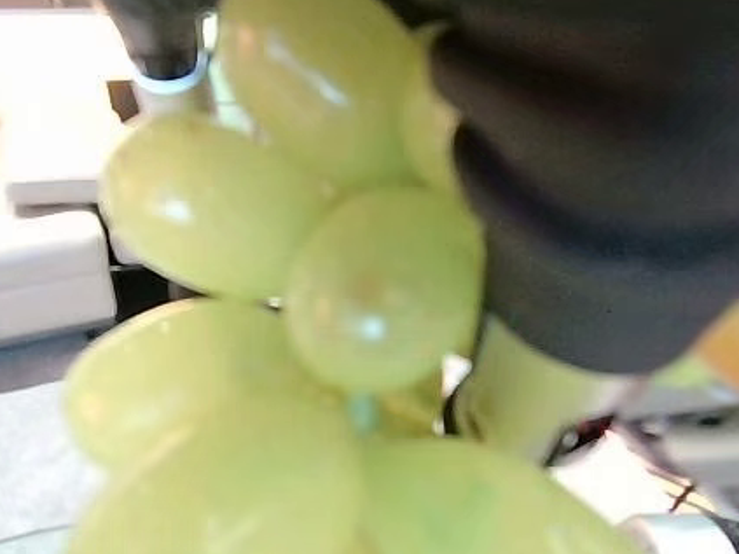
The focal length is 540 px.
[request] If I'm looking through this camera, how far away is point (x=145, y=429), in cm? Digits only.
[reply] 8.2
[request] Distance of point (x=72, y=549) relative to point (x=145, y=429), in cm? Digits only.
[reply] 1.9
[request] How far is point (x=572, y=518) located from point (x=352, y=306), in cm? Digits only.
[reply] 4.3
